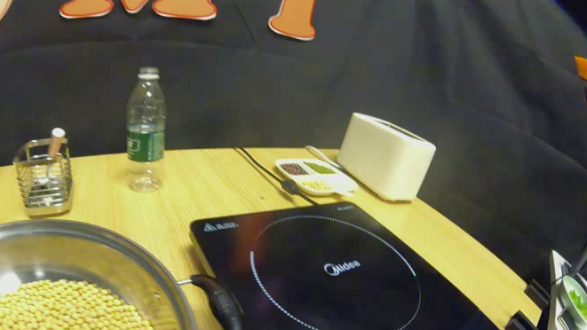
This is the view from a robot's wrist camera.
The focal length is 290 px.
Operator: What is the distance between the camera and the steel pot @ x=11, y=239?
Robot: 159 millimeters.
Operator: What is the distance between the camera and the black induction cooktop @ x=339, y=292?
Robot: 244 millimeters.
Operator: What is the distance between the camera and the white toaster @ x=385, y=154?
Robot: 584 millimeters.
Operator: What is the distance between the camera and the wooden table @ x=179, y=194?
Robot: 438 millimeters.
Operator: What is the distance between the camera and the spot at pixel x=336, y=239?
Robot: 328 millimeters.
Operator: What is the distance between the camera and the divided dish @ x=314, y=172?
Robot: 600 millimeters.
